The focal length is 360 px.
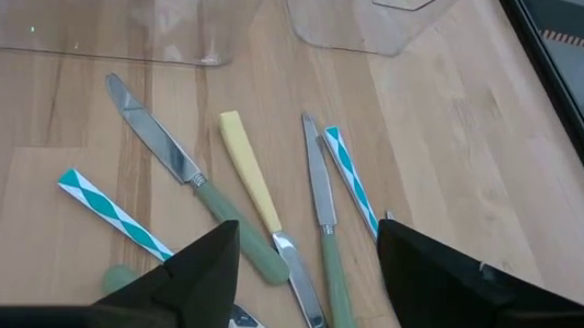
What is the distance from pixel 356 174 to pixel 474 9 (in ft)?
1.30

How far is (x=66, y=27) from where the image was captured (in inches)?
10.62

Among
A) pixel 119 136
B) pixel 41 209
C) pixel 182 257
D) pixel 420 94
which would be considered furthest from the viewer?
pixel 420 94

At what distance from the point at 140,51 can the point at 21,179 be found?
139 millimetres

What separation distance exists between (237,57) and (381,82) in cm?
16.6

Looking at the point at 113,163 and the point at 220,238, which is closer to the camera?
the point at 220,238

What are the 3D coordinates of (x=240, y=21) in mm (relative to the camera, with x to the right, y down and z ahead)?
(-43, -119, 294)

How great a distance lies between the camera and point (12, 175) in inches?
9.03

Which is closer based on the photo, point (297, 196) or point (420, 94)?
point (297, 196)

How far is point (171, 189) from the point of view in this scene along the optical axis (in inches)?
10.45

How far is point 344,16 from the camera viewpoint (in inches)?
14.06

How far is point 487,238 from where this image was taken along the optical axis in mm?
363

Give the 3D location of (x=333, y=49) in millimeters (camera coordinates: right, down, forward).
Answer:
(46, -128, 401)

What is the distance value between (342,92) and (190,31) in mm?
166

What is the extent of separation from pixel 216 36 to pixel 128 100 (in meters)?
0.09

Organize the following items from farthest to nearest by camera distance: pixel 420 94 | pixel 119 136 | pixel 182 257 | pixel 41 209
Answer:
pixel 420 94 > pixel 119 136 > pixel 41 209 > pixel 182 257

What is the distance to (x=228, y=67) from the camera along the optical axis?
0.34 metres

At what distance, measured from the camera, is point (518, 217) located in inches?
15.51

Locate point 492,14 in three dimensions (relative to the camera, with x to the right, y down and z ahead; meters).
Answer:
(0.310, -0.232, 0.567)

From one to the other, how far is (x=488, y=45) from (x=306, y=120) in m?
0.35

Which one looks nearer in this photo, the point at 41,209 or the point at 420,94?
the point at 41,209

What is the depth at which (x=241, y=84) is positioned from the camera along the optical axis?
0.33 m

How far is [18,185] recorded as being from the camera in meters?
0.23
